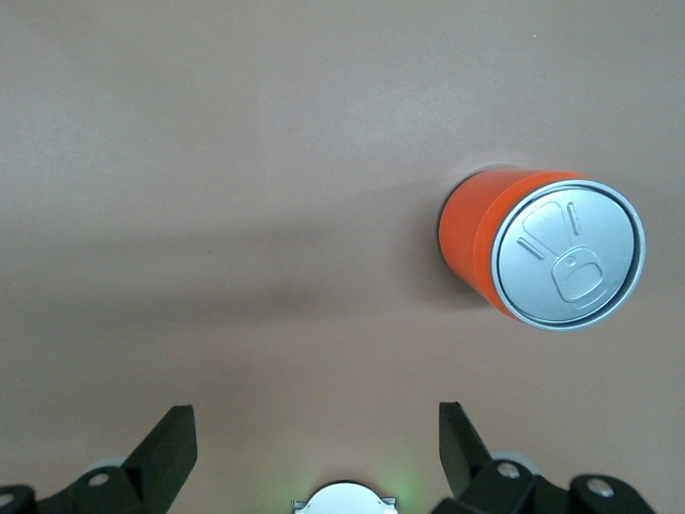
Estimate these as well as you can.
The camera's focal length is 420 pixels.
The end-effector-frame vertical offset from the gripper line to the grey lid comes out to 1.6 inches up.
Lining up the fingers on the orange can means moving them 8.9 inches to the right and 1.7 inches up.
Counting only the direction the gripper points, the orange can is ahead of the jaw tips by 10.8 inches.
